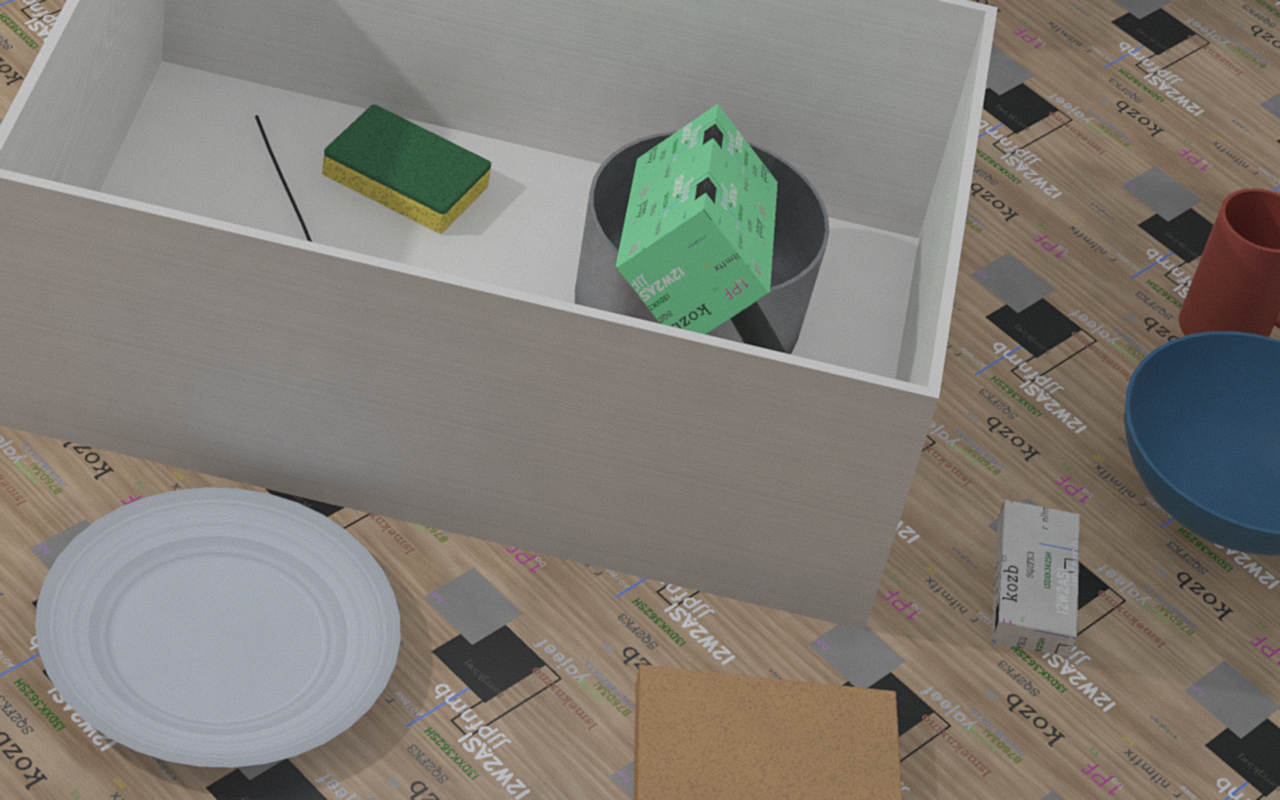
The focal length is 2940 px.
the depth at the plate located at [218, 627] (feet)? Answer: About 6.1 feet.
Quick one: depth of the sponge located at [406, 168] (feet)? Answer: About 7.0 feet.
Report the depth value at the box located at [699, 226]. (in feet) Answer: About 6.1 feet.
